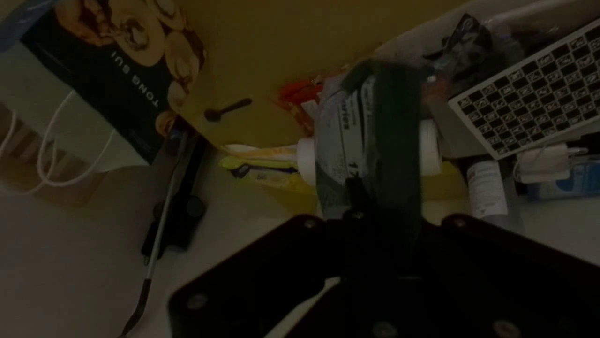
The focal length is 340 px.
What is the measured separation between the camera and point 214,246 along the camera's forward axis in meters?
1.31

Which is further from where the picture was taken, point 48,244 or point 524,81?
point 48,244

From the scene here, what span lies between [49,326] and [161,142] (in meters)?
1.00

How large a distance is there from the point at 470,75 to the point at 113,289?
1385 mm

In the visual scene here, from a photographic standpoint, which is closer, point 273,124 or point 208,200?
point 273,124

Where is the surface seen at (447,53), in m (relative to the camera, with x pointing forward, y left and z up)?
(0.532, -0.224, 0.179)

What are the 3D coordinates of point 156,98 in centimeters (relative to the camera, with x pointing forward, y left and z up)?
(51.1, 21.7, 10.6)

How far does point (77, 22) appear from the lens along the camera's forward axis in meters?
0.41

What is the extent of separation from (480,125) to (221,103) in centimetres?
51.6

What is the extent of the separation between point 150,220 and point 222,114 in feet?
3.08

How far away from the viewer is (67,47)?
39.0 cm

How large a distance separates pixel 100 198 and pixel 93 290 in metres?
0.33

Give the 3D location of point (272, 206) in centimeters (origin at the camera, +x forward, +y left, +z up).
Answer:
(123.7, 11.0, -13.3)

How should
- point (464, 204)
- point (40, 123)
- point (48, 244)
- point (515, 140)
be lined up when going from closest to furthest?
1. point (40, 123)
2. point (515, 140)
3. point (464, 204)
4. point (48, 244)

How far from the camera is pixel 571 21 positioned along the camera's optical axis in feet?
1.60

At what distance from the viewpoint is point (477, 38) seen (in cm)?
50.2

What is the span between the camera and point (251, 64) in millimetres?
651

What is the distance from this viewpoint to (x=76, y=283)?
1188 millimetres

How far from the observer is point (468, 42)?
0.51 m

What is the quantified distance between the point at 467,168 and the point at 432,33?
358mm

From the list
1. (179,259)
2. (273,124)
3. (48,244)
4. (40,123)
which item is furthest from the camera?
(179,259)

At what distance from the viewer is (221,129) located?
0.81 meters

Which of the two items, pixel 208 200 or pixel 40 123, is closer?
pixel 40 123
